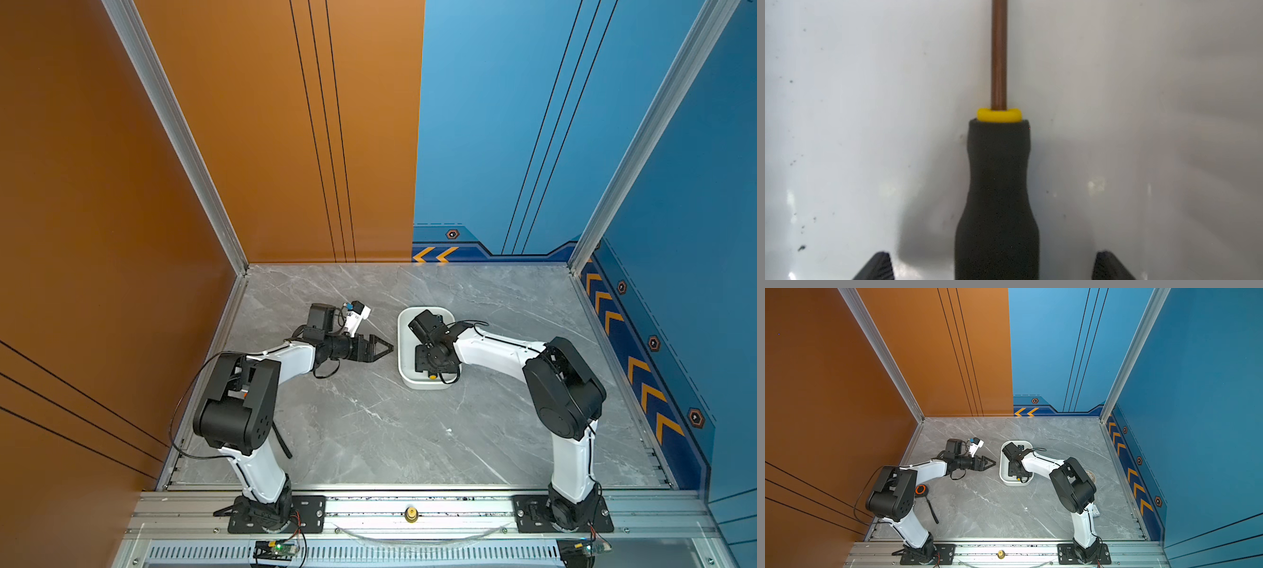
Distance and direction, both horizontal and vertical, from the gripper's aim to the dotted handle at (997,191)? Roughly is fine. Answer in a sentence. I'd say 0 mm right and 28 mm up.
